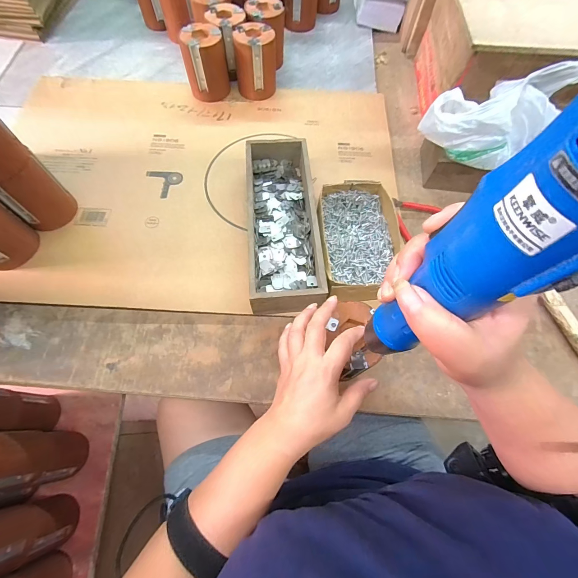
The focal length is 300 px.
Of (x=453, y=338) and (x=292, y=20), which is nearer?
(x=453, y=338)

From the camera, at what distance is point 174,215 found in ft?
1.648

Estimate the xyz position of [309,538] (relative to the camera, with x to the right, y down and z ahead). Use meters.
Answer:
(0.013, 0.153, 0.184)

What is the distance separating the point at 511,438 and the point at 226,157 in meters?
0.557

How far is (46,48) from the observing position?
66.8 centimetres

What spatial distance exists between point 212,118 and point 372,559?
2.248 feet

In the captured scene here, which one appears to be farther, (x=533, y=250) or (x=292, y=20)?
(x=292, y=20)

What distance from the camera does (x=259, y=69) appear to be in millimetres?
573

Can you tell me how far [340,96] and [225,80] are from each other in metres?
0.236

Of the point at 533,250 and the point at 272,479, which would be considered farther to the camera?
the point at 272,479

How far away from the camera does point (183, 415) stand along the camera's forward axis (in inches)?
18.25

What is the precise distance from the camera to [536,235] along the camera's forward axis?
0.324ft

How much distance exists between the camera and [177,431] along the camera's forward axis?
0.461 meters

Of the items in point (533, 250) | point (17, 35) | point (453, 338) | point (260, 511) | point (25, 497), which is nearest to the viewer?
point (533, 250)

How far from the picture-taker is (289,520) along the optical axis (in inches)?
8.15

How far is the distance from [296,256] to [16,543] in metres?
0.540

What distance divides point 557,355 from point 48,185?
775mm

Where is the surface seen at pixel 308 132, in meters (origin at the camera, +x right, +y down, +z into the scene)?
(0.038, -0.306, 0.589)

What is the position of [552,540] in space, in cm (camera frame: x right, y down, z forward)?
(14.1, 13.4, 16.0)

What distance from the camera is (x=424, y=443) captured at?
418 millimetres

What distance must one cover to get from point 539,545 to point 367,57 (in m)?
0.865

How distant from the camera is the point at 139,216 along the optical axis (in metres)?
0.495

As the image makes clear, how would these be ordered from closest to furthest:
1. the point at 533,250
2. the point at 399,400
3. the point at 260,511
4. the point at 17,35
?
1. the point at 533,250
2. the point at 260,511
3. the point at 399,400
4. the point at 17,35
